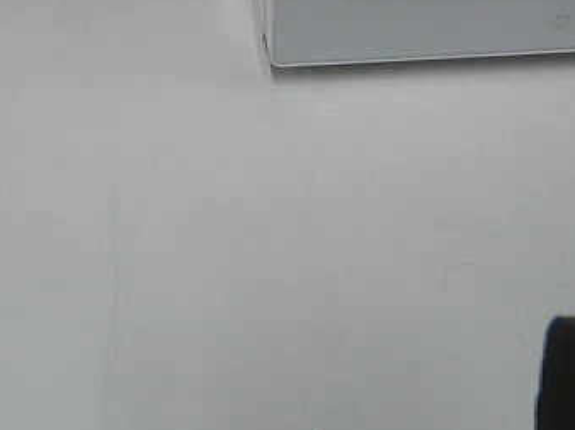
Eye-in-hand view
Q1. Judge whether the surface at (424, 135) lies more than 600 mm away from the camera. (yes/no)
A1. no

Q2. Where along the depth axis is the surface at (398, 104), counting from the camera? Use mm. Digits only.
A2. 517

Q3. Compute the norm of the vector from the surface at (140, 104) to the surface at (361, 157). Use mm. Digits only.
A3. 140

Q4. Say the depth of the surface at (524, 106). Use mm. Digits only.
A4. 517

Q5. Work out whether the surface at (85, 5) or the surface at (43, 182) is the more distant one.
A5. surface at (85, 5)

